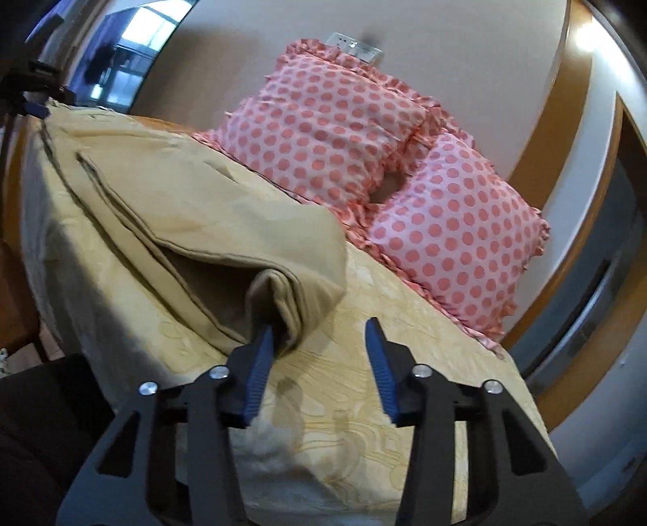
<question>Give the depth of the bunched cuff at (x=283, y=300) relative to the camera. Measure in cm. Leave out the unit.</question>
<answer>11.1</answer>
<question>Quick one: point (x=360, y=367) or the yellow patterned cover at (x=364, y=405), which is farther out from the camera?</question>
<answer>point (x=360, y=367)</answer>
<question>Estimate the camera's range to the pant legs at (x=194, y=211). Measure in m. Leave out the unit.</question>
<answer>0.154</answer>
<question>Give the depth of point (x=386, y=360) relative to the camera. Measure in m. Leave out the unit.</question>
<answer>0.087</answer>
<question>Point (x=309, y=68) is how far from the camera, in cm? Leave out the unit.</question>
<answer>51.7</answer>
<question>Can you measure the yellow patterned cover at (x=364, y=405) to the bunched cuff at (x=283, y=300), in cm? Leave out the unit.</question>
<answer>9.3</answer>
